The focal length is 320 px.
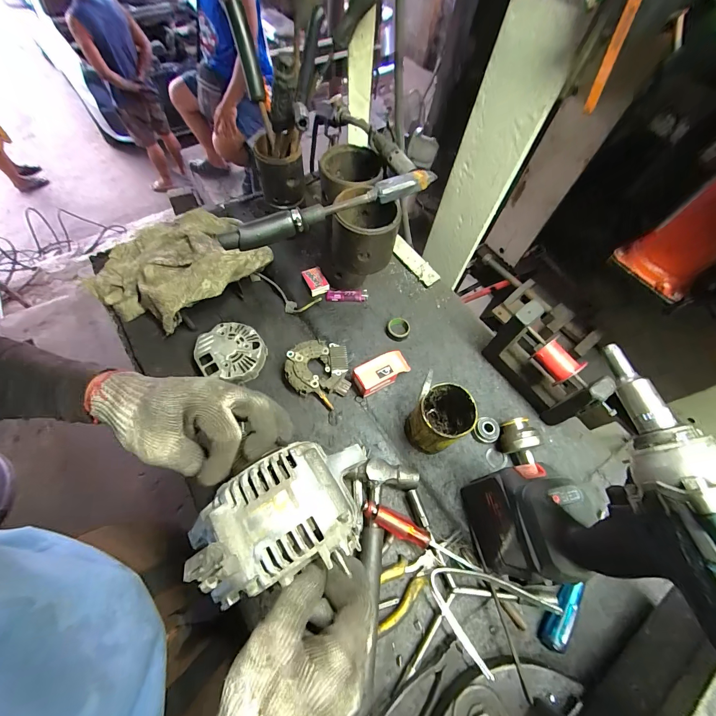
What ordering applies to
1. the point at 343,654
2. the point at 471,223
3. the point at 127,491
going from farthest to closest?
the point at 127,491
the point at 471,223
the point at 343,654

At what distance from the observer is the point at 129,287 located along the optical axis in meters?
0.587

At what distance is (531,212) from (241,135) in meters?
1.764

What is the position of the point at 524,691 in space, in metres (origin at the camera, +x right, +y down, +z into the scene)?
(0.189, 0.379, 0.366)

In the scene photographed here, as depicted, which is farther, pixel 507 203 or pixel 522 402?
pixel 507 203

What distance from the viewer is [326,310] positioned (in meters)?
0.618

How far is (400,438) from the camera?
519 millimetres

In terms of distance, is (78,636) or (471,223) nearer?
(78,636)

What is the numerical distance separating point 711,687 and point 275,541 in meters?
0.407

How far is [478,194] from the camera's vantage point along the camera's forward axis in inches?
25.55

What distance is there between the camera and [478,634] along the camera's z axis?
411mm

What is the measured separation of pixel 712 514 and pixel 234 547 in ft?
1.000

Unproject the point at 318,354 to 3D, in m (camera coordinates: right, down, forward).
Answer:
(-0.067, -0.006, 0.543)

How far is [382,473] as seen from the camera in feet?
1.523

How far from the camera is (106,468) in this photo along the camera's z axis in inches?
48.48

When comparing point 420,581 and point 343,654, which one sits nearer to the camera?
point 343,654

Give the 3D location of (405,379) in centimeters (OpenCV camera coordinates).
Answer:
(8.3, 3.8, 56.5)

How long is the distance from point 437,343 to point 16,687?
59.7cm

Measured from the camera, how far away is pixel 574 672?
39.5cm

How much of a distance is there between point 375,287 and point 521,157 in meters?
0.326

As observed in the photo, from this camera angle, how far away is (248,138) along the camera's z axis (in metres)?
1.869

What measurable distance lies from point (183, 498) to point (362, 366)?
1115mm

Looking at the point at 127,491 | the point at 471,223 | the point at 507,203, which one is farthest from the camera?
the point at 127,491
